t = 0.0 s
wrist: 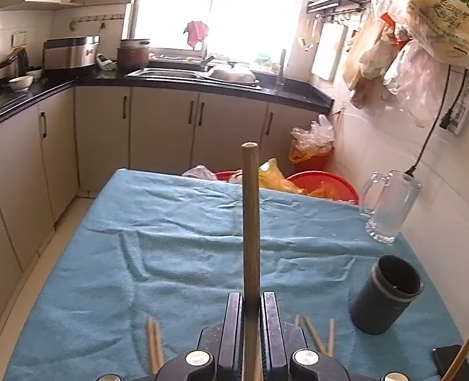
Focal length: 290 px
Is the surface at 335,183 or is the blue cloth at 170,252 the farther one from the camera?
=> The surface at 335,183 is deeper.
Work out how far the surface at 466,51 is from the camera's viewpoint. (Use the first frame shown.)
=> About 446 millimeters from the camera.
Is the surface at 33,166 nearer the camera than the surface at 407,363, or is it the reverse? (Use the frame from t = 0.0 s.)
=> The nearer one is the surface at 407,363.
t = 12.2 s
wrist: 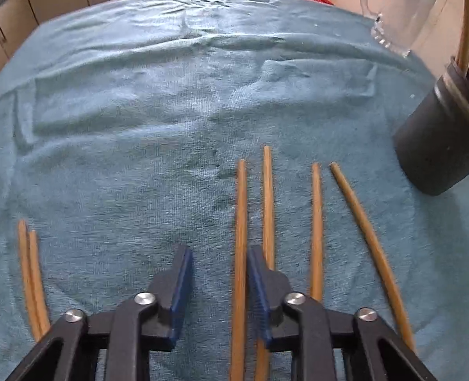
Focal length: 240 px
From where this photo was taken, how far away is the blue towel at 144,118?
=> Looks like 164 millimeters.
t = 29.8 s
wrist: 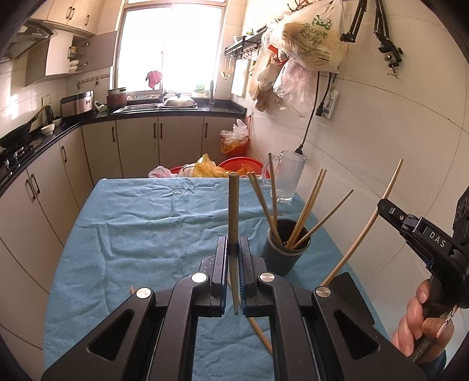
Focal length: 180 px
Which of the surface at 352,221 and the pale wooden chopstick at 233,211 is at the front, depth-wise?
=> The pale wooden chopstick at 233,211 is closer to the camera.
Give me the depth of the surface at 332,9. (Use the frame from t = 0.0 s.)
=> Depth: 1357 millimeters.
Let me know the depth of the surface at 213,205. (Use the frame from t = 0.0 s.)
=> Approximately 592 millimeters.
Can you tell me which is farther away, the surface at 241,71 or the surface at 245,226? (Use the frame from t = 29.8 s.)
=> The farther one is the surface at 241,71.
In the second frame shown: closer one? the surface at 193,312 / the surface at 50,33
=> The surface at 193,312 is closest.
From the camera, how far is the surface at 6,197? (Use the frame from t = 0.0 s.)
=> About 919 millimeters from the camera.
